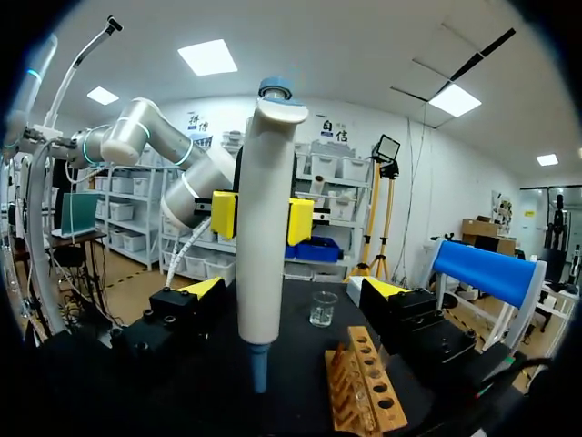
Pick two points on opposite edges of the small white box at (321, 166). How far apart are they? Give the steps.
True size ≈ 24.4 cm
Edges: (312, 165), (336, 168)
Size in the image = √((336 − 312)² + (168 − 165)²) = 24 px
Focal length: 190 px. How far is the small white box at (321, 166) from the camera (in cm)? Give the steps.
Distance = focal length × true size / size in the image = 190 × 24.4 / 24 = 193.2 cm
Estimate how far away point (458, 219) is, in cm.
238.9
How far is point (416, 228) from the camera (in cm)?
239.7
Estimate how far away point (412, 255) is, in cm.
240.8
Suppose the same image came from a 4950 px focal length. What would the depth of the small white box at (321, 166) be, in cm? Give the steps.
Distance = focal length × true size / size in the image = 4950 × 24.4 / 24 = 5032.5 cm
